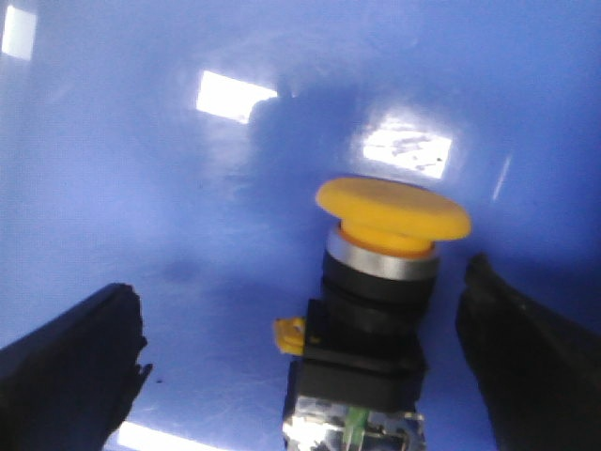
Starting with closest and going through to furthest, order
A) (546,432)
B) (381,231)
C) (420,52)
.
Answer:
1. (546,432)
2. (381,231)
3. (420,52)

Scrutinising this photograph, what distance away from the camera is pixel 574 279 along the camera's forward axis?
13.6 centimetres

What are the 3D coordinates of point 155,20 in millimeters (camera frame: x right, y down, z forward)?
(-42, -52, 132)

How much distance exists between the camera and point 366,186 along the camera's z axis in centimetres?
12.1

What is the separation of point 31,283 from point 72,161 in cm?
4.2

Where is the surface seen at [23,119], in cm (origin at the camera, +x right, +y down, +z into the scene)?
(-8.2, -2.5, 13.7)

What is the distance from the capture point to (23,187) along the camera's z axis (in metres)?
0.141

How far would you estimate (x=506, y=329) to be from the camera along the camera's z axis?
88 mm

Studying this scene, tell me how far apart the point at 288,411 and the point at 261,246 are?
0.046 meters

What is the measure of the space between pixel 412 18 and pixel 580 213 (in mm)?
73

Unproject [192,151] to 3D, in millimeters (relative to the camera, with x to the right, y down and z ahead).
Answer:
(-32, -16, 137)

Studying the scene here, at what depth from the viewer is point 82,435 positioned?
81mm

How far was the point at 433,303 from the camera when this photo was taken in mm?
140

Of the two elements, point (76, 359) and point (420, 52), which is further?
point (420, 52)

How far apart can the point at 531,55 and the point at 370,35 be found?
0.045 metres

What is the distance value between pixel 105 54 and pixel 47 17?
1.9 centimetres

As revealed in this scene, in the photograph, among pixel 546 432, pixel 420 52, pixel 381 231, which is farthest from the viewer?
pixel 420 52

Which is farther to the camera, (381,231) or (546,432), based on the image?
(381,231)

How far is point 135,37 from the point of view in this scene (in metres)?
0.133

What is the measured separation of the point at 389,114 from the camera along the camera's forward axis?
0.435 feet

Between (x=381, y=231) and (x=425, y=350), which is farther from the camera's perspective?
(x=425, y=350)

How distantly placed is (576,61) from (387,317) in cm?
8.7

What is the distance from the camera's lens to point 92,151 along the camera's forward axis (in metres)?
0.138
